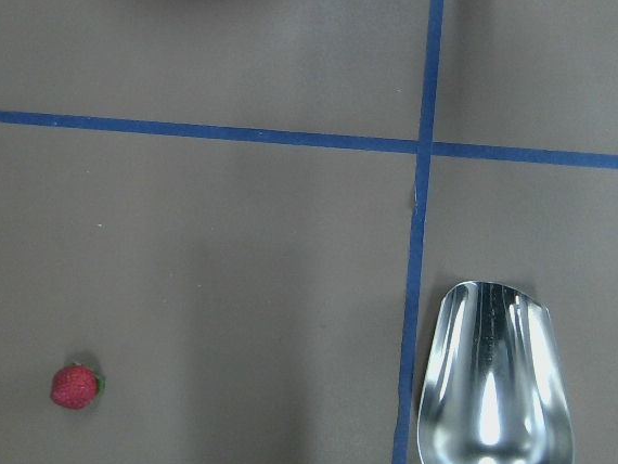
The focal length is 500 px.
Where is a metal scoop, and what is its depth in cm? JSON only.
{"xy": [492, 404], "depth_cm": 34.2}
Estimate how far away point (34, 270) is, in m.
0.39
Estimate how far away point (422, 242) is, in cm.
36.8
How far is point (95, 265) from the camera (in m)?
0.39
